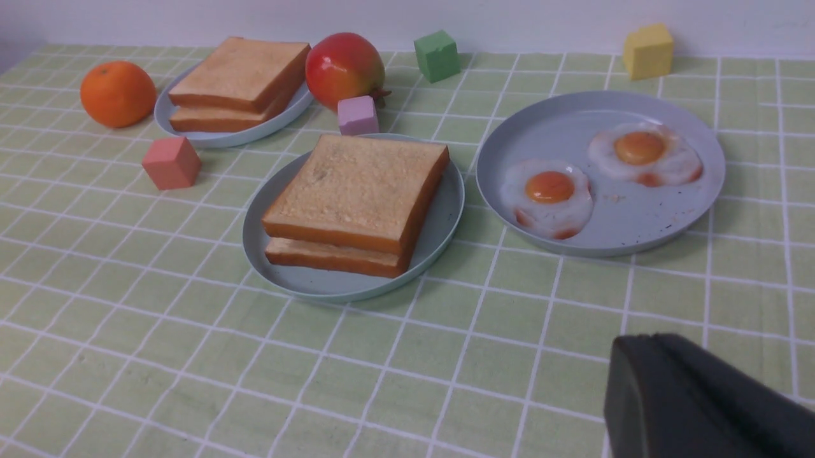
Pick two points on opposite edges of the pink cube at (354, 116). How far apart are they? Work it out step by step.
Actual span ≈ 3.6 cm
Edge pixels: (338, 119), (376, 113)
Span in the image = √((376 - 338)² + (119 - 113)²) = 38 px
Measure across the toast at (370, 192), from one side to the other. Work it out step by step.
Actual span ≈ 11.5 cm
Edge pixels: (291, 181), (431, 201)
Span in the image = √((431 - 291)² + (201 - 181)²) = 141 px
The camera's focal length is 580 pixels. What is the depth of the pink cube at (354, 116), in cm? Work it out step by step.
Depth = focal length × actual span / span in the image = 580 × 3.6 / 38 = 54.9 cm
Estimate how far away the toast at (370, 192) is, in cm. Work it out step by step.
Depth = focal length × actual span / span in the image = 580 × 11.5 / 141 = 47.3 cm
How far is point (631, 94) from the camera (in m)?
0.50
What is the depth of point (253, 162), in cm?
57.3
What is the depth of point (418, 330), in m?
0.40
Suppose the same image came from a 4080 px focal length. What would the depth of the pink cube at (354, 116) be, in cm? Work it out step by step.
Depth = focal length × actual span / span in the image = 4080 × 3.6 / 38 = 386.5 cm
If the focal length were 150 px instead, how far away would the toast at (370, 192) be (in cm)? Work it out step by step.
Depth = focal length × actual span / span in the image = 150 × 11.5 / 141 = 12.2 cm
